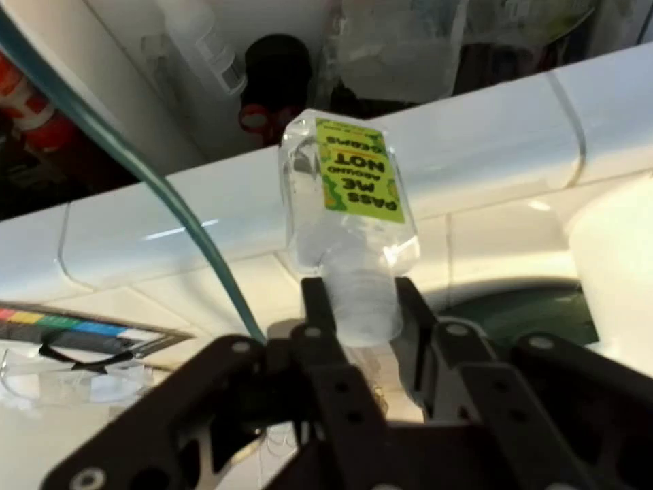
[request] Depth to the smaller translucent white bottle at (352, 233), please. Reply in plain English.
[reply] The estimated depth of the smaller translucent white bottle at (352, 233) from the camera is 17.3 cm.
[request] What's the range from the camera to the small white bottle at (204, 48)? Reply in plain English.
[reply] The range from the camera to the small white bottle at (204, 48) is 36.6 cm.
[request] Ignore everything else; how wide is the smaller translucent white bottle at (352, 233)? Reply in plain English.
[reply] The real-world width of the smaller translucent white bottle at (352, 233) is close to 4.5 cm.
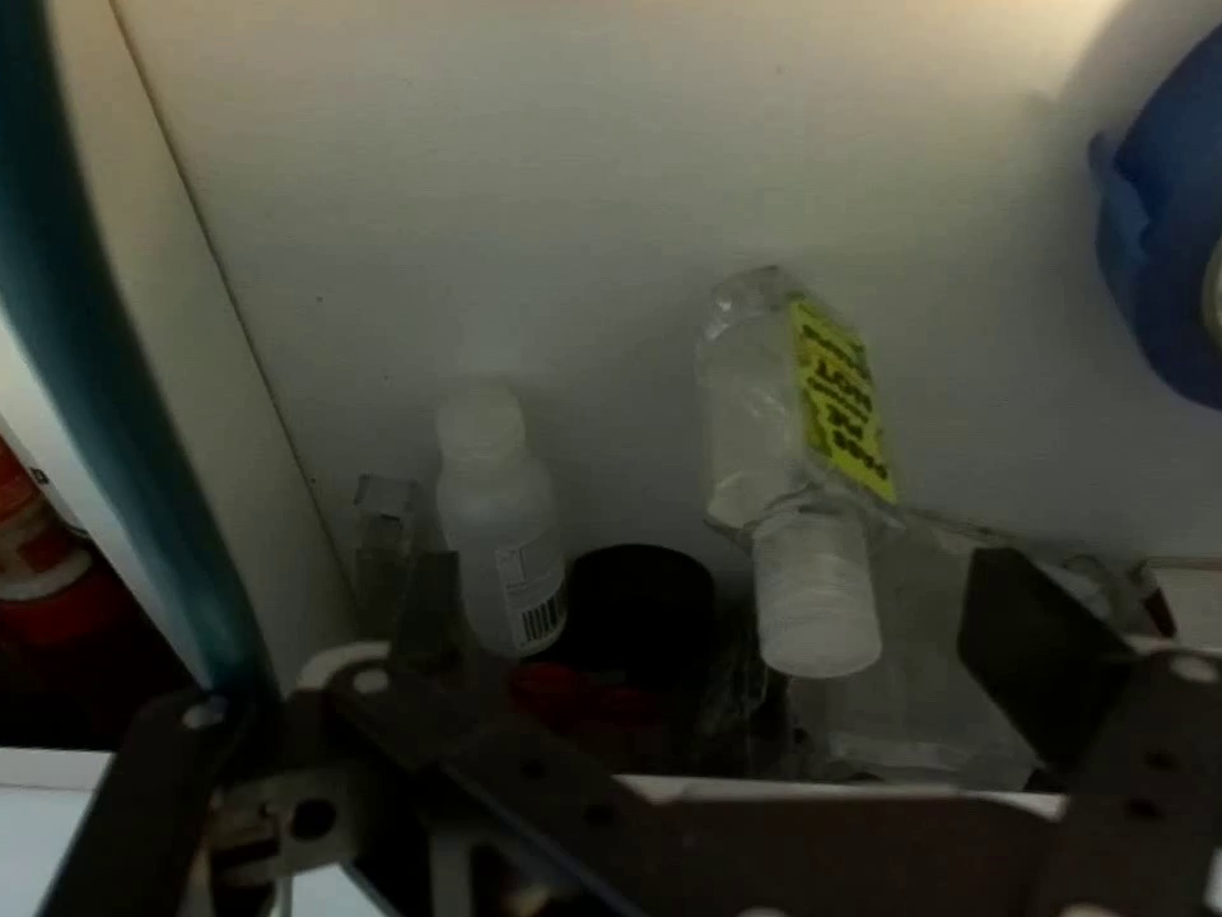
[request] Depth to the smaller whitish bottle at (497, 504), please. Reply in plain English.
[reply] The estimated depth of the smaller whitish bottle at (497, 504) from the camera is 24.9 cm.
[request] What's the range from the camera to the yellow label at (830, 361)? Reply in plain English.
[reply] The range from the camera to the yellow label at (830, 361) is 21.2 cm.
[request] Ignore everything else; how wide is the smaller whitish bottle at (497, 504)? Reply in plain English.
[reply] The real-world width of the smaller whitish bottle at (497, 504) is close to 3.2 cm.
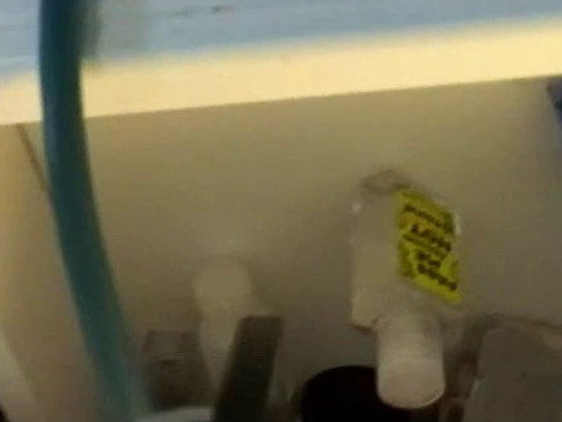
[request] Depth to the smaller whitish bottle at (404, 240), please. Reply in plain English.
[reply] The estimated depth of the smaller whitish bottle at (404, 240) from the camera is 35.0 cm.
